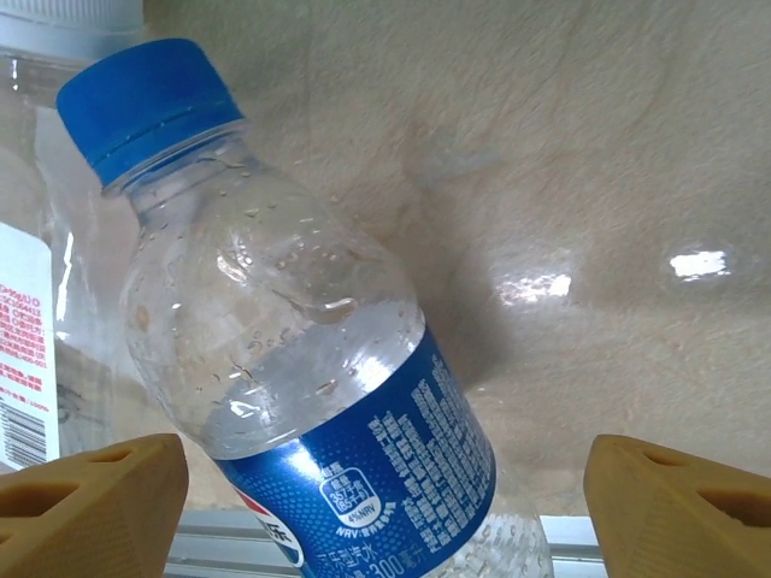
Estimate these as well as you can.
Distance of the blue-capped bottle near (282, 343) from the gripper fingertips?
0.032 metres away.

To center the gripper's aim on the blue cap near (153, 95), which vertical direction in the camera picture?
Up, in its own frame.

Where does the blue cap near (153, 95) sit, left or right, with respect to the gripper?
That's left.

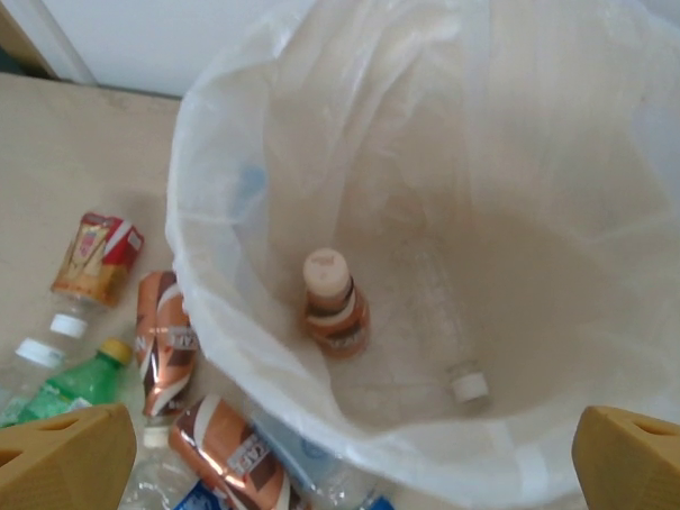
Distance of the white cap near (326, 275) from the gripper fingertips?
0.219 metres away.

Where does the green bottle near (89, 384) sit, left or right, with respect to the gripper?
That's left.

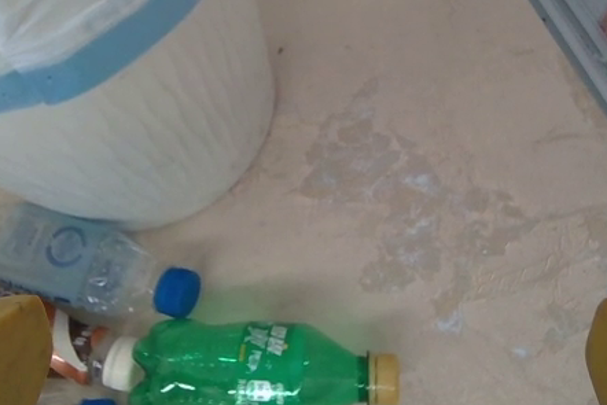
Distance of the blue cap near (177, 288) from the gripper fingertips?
0.284 metres away.

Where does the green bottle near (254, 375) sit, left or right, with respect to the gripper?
That's left.

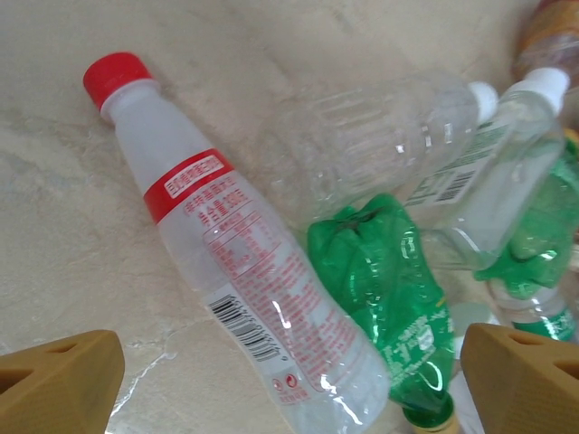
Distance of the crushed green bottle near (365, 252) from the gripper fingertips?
0.098 metres away.

